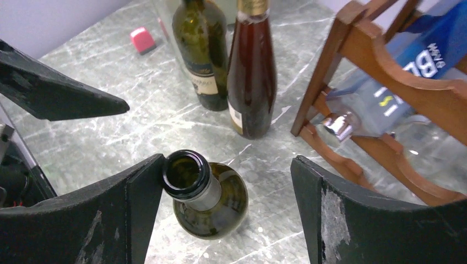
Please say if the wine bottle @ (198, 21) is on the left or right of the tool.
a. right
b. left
b.
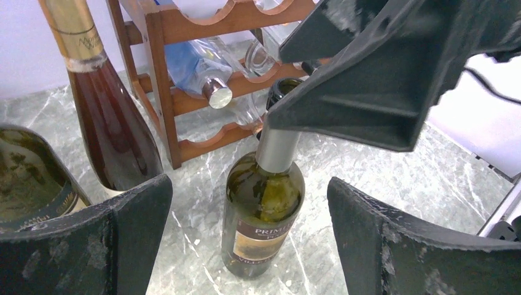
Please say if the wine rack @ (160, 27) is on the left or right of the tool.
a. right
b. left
b.
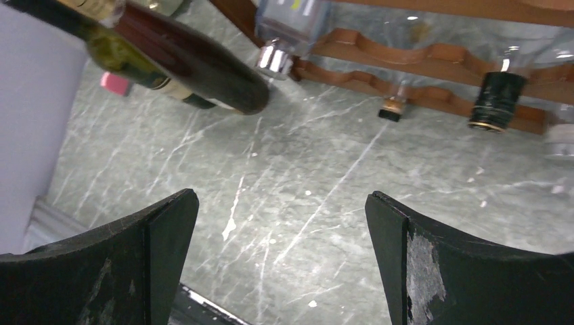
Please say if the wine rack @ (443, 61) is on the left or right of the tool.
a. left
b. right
b.
